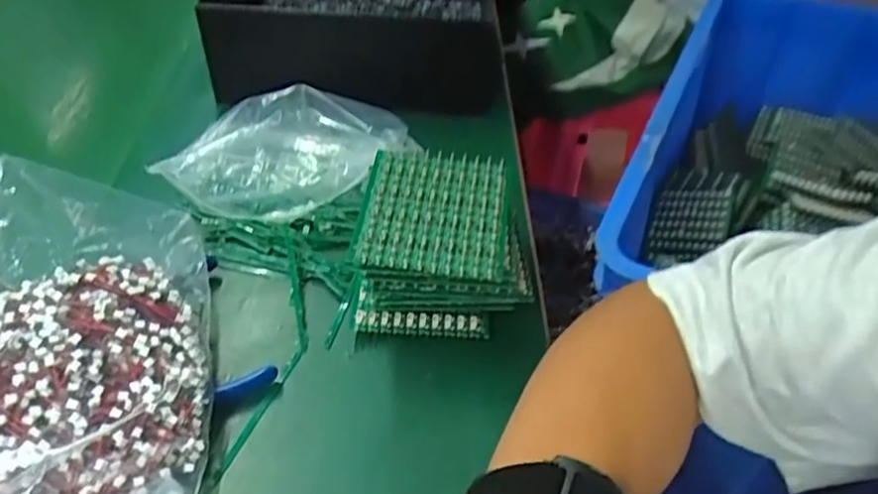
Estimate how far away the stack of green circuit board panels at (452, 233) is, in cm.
39.7
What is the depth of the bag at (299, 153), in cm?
46.1
